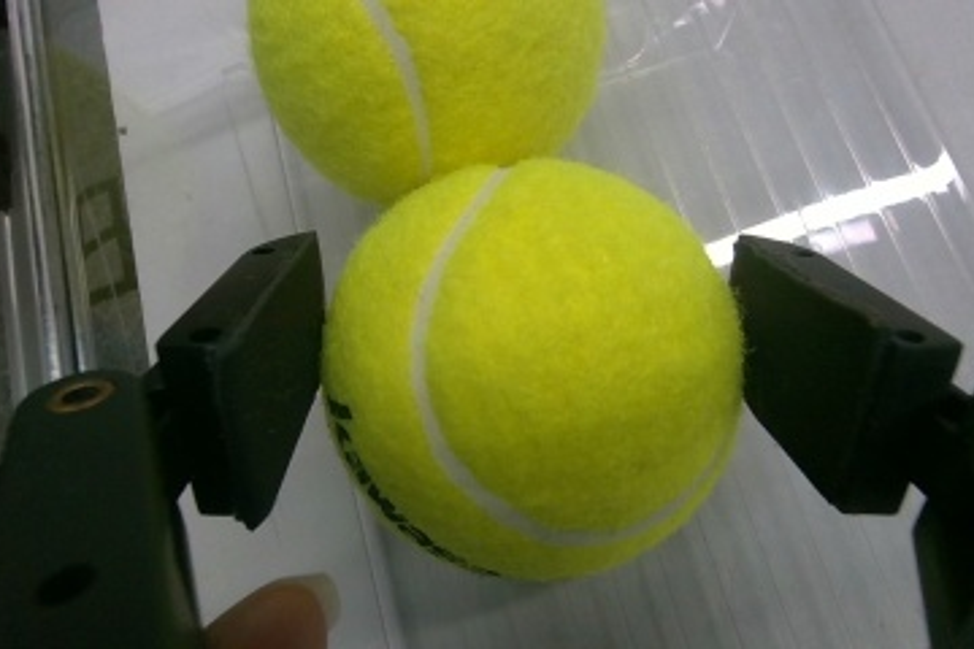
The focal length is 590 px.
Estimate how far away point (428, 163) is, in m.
0.092
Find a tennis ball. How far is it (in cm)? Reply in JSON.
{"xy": [420, 87], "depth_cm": 9.1}
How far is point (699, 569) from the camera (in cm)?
12.1
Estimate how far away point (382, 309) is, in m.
0.084
